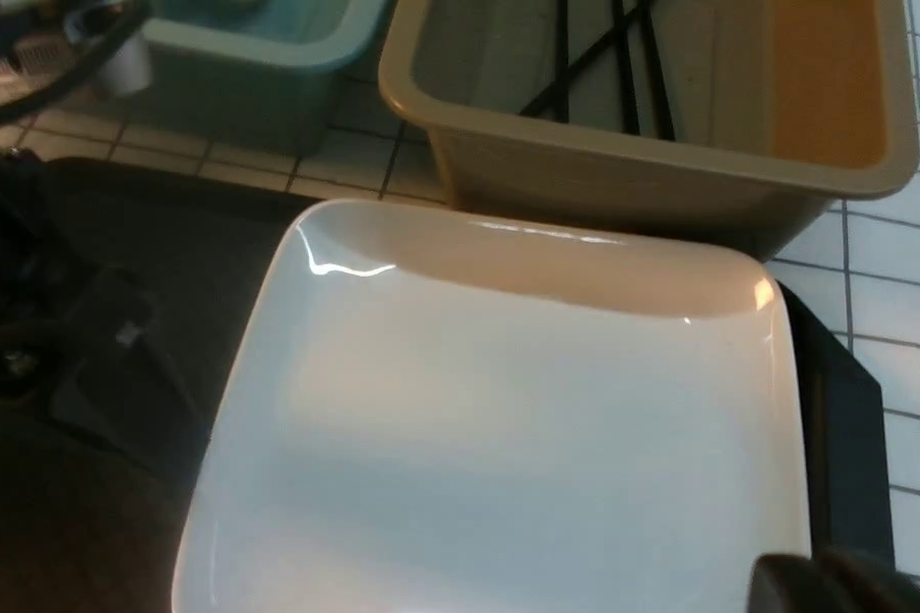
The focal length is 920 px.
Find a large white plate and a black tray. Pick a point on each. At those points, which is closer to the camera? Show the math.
Large white plate: pixel (498, 458), depth ≈ 39.1 cm
Black tray: pixel (10, 589), depth ≈ 34.9 cm
Depths: 34.9 < 39.1
Closer to the camera: black tray
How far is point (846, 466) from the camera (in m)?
0.379
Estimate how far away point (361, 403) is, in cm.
40.1
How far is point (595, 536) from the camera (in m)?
0.375
